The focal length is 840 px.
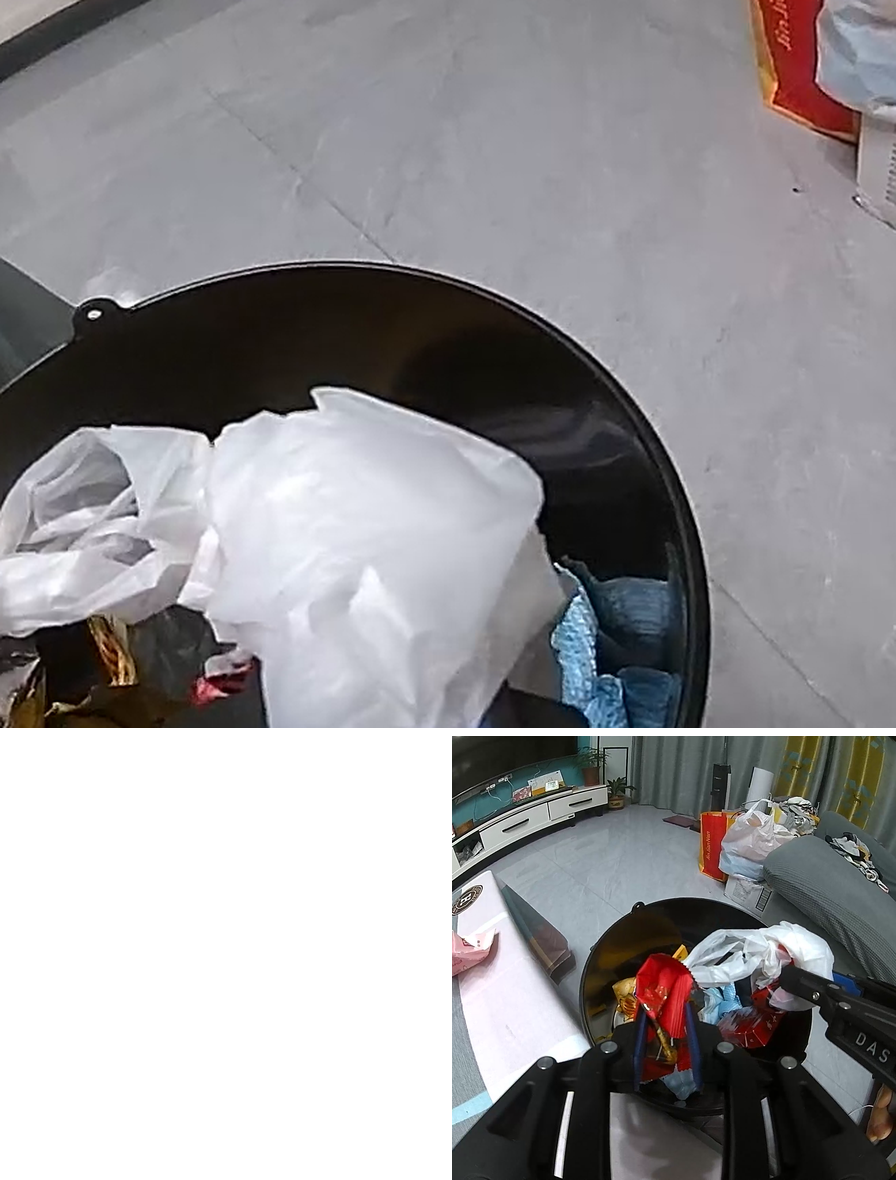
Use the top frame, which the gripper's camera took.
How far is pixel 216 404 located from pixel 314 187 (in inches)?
32.93

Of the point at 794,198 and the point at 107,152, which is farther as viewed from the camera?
the point at 107,152

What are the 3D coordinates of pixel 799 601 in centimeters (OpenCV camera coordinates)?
(27.3, 17.7, 58.2)

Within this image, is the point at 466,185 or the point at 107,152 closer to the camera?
the point at 466,185

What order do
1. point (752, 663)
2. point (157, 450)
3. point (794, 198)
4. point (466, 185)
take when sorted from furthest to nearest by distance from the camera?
point (466, 185), point (794, 198), point (752, 663), point (157, 450)

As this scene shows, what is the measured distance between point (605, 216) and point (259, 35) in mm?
877

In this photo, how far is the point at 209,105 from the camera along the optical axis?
4.232 feet

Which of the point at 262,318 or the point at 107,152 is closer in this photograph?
the point at 262,318

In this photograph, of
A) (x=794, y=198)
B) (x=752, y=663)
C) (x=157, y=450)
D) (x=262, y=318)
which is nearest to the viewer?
(x=157, y=450)

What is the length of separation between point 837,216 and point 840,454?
0.32 metres

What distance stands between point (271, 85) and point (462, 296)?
117.6 cm

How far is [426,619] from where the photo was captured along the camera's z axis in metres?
0.09

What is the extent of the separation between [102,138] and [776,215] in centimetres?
105.8

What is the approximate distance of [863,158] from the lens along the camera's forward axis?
80.7 centimetres

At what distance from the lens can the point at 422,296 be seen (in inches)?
9.23

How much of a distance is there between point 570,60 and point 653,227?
1.348 ft

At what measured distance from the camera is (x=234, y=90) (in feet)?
4.27

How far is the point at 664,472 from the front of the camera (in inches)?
7.12

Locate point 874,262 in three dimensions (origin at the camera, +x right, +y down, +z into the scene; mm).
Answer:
(450, -113, 797)

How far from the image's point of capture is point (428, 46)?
127.0 cm

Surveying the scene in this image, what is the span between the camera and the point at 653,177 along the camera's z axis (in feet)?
3.10

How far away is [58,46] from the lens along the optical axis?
1685 millimetres

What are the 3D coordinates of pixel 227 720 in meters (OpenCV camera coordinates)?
(-0.025, 0.041, 0.088)
